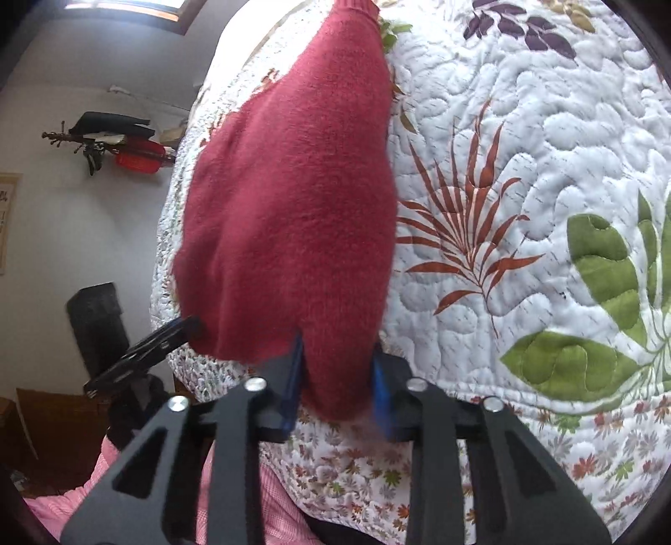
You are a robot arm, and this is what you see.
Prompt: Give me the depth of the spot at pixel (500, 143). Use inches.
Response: Its depth is about 4.0 in.

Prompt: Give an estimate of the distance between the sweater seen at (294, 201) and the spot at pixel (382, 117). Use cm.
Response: About 7.6 cm.

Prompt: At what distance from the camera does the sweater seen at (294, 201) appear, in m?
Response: About 0.127 m.

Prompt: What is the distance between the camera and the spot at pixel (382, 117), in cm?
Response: About 13.3 cm from the camera.

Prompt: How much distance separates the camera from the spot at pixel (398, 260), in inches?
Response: The depth is 5.8 in.

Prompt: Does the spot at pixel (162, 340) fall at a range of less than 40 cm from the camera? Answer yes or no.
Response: Yes.

